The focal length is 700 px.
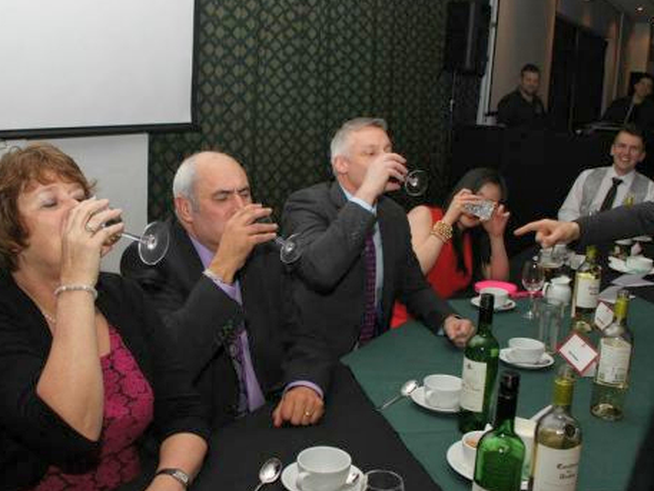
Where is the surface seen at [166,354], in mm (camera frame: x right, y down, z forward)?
(-384, 260, 1664)

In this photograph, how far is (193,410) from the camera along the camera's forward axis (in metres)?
1.61

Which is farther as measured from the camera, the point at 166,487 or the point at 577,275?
the point at 577,275

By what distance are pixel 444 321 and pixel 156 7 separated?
2.20 metres

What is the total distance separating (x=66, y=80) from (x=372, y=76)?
113 inches

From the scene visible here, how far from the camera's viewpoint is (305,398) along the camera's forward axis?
64.1 inches

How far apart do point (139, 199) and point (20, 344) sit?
7.50 ft

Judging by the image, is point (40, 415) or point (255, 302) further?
point (255, 302)

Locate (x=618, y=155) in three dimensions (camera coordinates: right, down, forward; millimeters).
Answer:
(2025, -629, 4970)

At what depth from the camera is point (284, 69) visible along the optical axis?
4.48 meters

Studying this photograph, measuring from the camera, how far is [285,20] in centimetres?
442

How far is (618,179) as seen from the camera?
499 cm

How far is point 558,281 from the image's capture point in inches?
101

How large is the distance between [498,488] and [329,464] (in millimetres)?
315

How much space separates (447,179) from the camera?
7.03 m

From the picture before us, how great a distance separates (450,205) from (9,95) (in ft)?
6.29

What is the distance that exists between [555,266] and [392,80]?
10.6 ft

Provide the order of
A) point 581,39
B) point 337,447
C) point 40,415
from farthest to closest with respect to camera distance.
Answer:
point 581,39, point 337,447, point 40,415

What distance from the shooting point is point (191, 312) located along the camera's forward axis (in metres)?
1.74

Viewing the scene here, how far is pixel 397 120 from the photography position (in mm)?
5945

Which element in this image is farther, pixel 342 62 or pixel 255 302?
pixel 342 62

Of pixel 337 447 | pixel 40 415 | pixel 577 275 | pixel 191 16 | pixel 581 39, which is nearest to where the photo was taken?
pixel 40 415

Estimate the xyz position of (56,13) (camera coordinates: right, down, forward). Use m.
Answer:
(-1.16, -1.00, 2.92)
